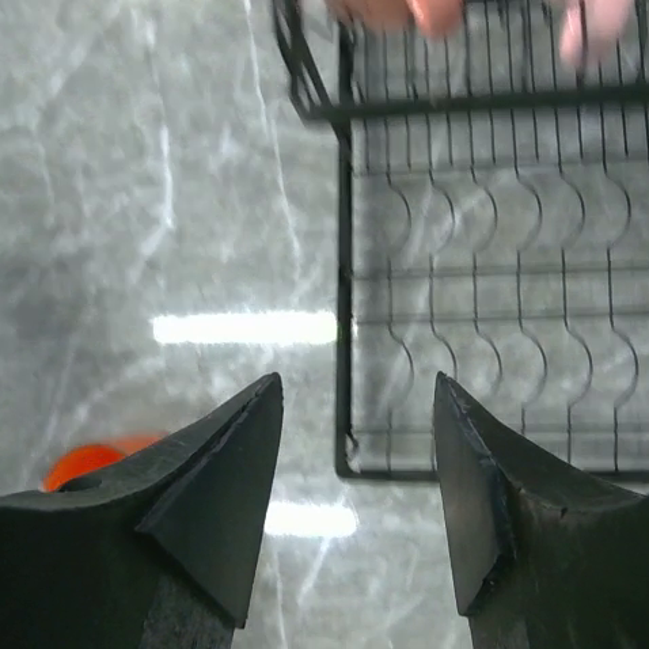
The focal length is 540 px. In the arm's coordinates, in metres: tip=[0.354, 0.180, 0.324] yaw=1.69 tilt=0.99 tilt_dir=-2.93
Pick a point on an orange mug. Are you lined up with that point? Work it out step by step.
Orange mug: at (87, 458)
Going straight down, the gripper lands at: (424, 382)
Offset right in the image ~ -0.254 m
Offset up in the image ~ -0.058 m
Image right, in the arm's axes = (cos(yaw), sin(yaw)) = (cos(1.69), sin(1.69)) = (-0.119, 0.993)
Image up, in the arm's axes = (-sin(yaw), cos(yaw)) = (-0.993, -0.119)
Move = offset right * image right + offset up * image up = -0.254 * (-0.119, 0.993) + (-0.058) * (-0.993, -0.119) = (0.088, -0.245) m
New position = tip + move = (0.354, 0.180) + (0.088, -0.245) = (0.442, -0.065) m
Length of the move = sqrt(0.088**2 + (-0.245)**2) = 0.260 m
Lined up (within 0.02 m)? 0.260 >= 0.02, so no
